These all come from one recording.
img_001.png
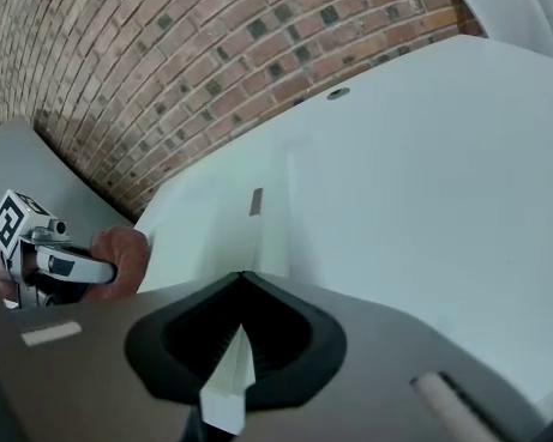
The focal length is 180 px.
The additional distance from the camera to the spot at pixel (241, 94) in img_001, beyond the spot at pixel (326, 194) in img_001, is 7.7in.
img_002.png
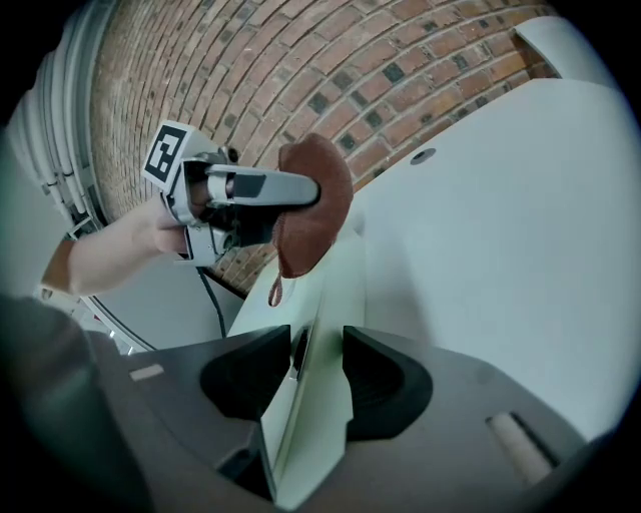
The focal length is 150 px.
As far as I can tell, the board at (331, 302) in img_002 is 4.6in from the camera.
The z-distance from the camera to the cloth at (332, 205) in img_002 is 5.8in.
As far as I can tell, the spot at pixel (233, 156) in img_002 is 6.0in from the camera.
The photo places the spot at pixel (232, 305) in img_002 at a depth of 32.7in.
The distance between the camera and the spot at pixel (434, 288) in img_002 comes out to 4.3in.
